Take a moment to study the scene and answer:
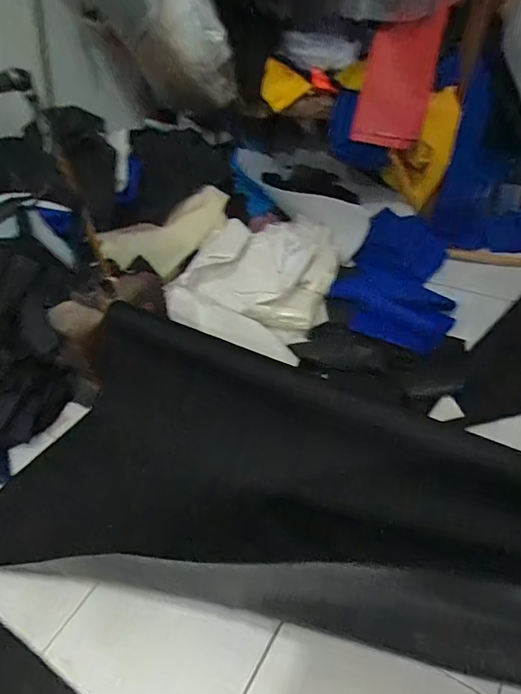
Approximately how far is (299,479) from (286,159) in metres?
1.388

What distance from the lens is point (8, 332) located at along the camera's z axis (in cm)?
137.1

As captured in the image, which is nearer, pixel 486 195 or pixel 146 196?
pixel 146 196

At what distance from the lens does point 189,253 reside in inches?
61.91

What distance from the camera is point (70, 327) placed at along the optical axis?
1391mm

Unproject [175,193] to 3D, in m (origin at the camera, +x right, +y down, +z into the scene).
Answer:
(-0.290, -0.525, 1.548)

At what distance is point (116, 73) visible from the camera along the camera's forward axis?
188.1 cm

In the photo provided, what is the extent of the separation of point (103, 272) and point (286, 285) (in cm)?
61.0

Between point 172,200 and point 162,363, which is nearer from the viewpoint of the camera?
point 162,363

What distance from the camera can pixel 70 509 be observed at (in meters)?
1.350

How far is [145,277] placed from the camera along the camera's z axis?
1497 mm

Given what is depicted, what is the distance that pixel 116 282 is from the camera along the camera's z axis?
56.61 inches

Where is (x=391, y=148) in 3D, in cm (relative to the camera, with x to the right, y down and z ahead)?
(48.0, -72.8, 166.4)

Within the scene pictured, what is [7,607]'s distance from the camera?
3.303 feet

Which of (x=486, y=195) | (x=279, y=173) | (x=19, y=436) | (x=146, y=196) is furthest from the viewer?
(x=279, y=173)

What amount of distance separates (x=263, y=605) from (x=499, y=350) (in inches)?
49.73

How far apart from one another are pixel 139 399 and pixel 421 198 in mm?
1308

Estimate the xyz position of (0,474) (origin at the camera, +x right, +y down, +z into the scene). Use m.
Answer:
(-0.746, 0.365, 1.302)

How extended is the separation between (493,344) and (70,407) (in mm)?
1432

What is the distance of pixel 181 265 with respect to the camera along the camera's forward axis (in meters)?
1.550

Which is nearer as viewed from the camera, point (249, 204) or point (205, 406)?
point (205, 406)

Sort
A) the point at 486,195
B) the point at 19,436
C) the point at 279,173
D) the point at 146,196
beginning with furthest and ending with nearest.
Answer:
the point at 279,173
the point at 486,195
the point at 146,196
the point at 19,436

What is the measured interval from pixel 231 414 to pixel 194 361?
20.1 cm
